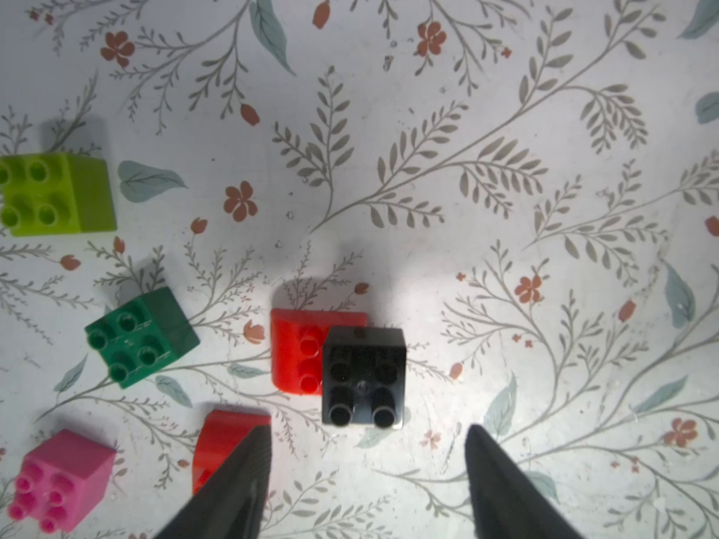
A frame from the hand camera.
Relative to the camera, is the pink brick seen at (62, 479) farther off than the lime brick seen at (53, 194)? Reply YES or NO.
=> YES.
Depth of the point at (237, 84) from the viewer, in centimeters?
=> 13.5 cm.
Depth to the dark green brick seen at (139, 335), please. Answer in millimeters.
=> 136 mm.
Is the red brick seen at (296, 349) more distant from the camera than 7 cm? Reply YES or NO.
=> YES.
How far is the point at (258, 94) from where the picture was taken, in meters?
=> 0.135 m.
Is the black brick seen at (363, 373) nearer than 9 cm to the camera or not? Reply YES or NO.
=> NO.
